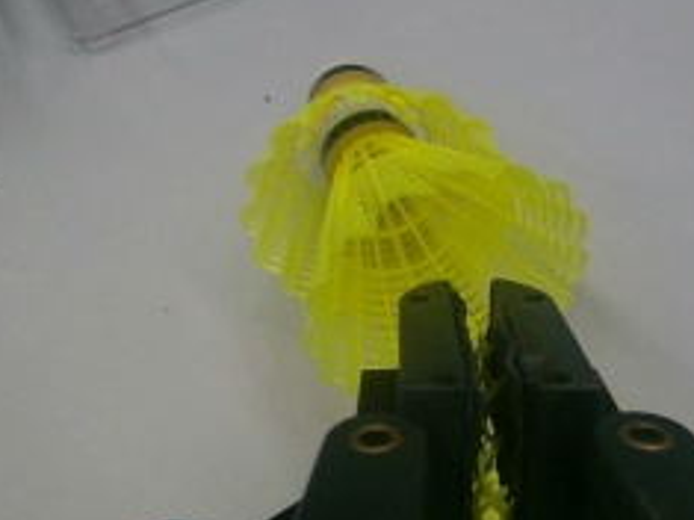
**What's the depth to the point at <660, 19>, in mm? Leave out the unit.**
232

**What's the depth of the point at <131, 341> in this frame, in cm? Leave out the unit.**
17.9

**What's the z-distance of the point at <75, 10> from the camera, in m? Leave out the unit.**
0.275

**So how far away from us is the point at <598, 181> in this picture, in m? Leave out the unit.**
0.191

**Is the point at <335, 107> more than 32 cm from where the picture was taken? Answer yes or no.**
no

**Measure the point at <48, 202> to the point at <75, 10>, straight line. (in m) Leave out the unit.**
0.103

